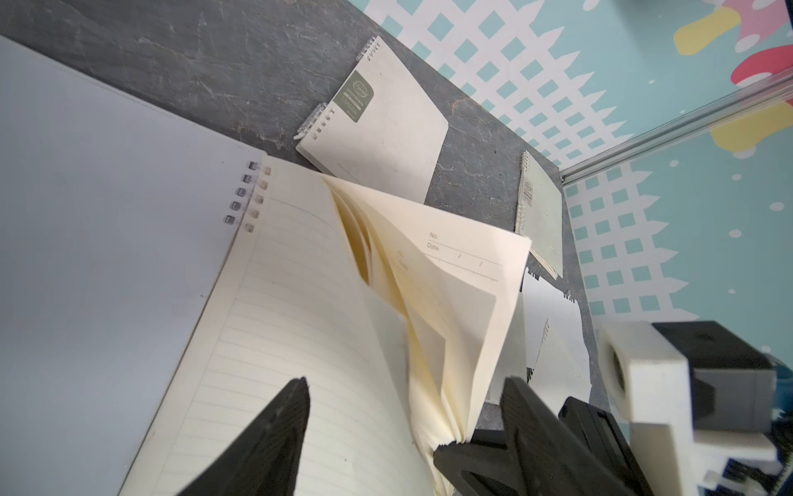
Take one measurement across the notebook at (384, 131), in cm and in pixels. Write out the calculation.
Actual size ~ 14.8 cm
Edges: (336, 93), (434, 171)
Apparent size = sqrt((434 - 336)**2 + (171 - 93)**2) = 125 px
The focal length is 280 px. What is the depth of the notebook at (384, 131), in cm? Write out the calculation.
Depth = focal length * actual size / apparent size = 280 * 14.8 / 125 = 33.2 cm
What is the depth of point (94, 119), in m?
0.177
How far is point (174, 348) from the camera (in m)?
0.172
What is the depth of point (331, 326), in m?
0.238
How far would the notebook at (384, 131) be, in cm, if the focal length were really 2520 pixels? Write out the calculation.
Depth = focal length * actual size / apparent size = 2520 * 14.8 / 125 = 298.4 cm
